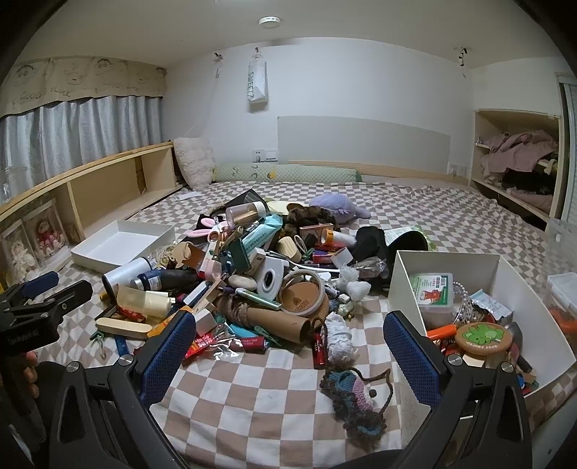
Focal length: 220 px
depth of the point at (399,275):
0.338 m
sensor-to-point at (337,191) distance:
1.067 m
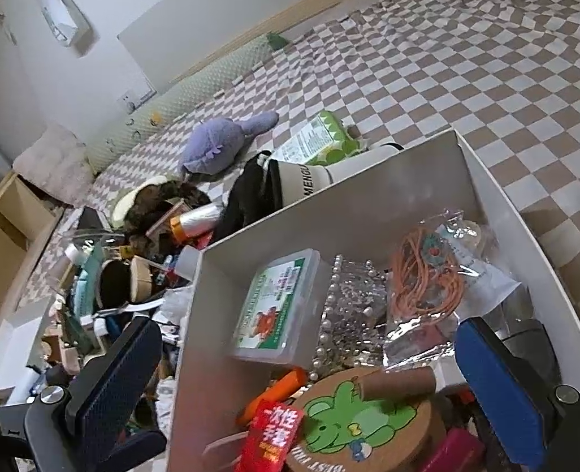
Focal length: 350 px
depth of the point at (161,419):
0.311 m
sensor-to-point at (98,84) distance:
1.148 m
